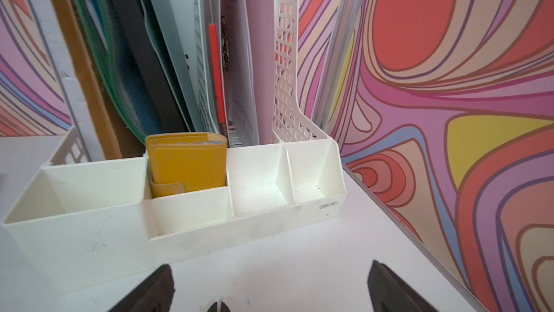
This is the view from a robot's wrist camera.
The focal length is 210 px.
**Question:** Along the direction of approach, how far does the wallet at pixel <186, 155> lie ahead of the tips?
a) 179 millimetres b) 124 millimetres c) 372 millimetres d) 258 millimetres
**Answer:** b

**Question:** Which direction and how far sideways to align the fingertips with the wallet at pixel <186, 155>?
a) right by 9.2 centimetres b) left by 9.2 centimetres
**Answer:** b

